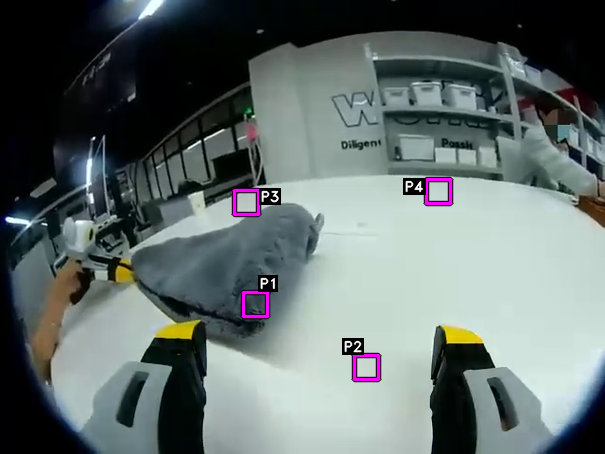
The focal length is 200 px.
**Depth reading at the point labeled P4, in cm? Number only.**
51.1

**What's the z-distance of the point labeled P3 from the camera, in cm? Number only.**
71.9

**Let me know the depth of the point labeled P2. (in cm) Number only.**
11.8

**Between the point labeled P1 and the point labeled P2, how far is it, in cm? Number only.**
9.3

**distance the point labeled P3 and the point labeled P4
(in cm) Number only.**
66.3

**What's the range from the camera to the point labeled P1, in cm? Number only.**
13.3

